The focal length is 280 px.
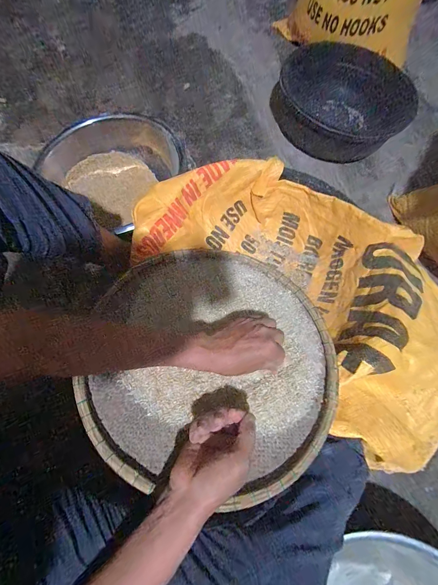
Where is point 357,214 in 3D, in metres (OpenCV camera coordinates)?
(0.277, -0.155, 0.553)

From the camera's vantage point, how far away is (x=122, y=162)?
0.835 metres

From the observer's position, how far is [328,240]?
0.639 meters

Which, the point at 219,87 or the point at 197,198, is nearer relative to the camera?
the point at 197,198

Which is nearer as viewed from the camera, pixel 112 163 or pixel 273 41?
pixel 112 163

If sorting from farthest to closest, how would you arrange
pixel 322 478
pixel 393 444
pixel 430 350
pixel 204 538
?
pixel 430 350 → pixel 393 444 → pixel 322 478 → pixel 204 538

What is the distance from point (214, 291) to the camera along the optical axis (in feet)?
1.640

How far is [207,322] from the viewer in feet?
1.544

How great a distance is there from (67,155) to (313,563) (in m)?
0.999

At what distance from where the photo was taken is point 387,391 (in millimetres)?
485

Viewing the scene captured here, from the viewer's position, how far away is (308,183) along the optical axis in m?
0.606

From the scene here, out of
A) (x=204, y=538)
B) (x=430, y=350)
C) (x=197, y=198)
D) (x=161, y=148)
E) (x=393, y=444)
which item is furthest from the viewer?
(x=161, y=148)

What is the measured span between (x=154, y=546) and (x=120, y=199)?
76.7 cm

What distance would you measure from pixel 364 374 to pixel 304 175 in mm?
422

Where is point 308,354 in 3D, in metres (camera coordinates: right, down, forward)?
(0.147, 0.102, 0.454)

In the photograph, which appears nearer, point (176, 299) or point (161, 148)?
point (176, 299)

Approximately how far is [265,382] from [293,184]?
0.435m

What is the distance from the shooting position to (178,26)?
117.6 centimetres

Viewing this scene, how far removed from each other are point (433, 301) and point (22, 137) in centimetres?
125.5

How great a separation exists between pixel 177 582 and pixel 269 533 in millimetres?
110

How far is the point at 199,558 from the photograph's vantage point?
1.005ft

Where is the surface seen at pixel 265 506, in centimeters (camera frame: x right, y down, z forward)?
(5.8, 26.4, 34.3)

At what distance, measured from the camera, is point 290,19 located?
1019 mm
